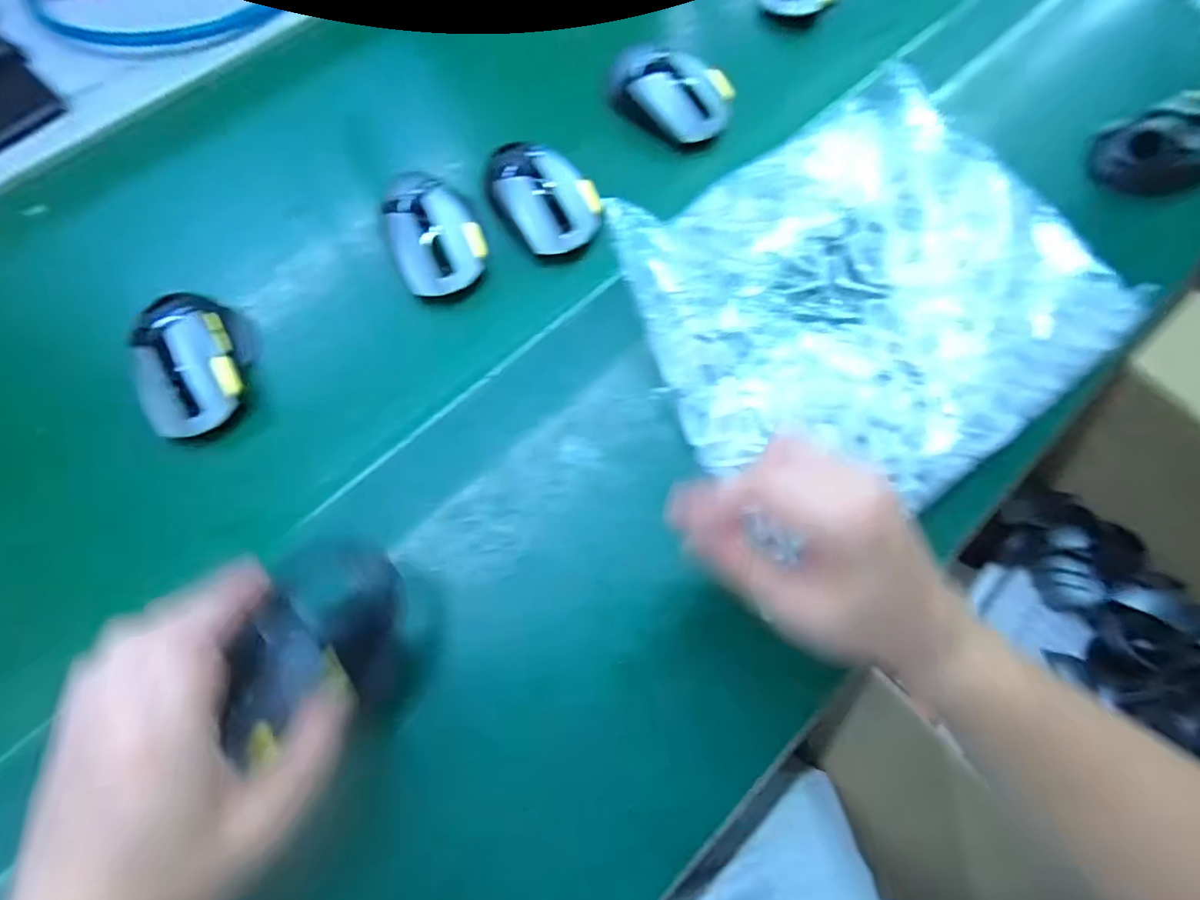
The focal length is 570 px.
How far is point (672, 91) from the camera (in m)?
0.481
